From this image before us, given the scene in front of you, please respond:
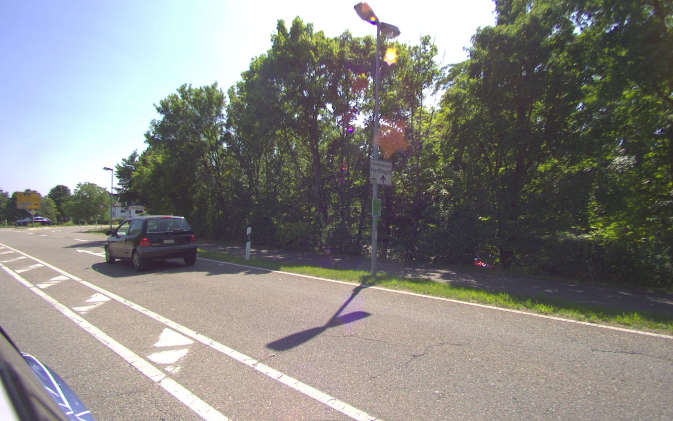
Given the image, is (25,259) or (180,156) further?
(180,156)

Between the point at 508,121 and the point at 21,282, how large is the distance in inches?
497

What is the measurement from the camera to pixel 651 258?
909 centimetres

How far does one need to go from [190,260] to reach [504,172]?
11.6m

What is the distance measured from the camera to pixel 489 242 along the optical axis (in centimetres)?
1164

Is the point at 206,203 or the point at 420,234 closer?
the point at 420,234

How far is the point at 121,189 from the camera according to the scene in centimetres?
4471

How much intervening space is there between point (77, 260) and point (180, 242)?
577 cm

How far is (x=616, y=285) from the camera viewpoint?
28.8 feet

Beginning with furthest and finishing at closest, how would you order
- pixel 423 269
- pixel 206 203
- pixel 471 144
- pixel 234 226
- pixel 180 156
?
pixel 206 203
pixel 180 156
pixel 234 226
pixel 423 269
pixel 471 144

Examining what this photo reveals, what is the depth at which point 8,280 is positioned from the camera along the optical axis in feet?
25.8

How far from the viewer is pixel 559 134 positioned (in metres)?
9.70

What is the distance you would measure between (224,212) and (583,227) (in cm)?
2057

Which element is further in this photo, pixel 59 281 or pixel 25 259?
pixel 25 259

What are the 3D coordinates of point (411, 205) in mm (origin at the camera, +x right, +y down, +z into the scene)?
(3317, -164, 14420)

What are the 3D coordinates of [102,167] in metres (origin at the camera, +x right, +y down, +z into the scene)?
(-21.95, -3.86, 33.61)

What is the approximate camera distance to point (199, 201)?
90.5 feet

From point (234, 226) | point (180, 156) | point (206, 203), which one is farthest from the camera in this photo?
point (206, 203)

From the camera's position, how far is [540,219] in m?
10.8

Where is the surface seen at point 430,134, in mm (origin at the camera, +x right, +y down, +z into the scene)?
(3915, -2880, 13811)

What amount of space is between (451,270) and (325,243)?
23.2ft

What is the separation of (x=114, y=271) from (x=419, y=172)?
11.5m

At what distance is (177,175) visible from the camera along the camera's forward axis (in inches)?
899
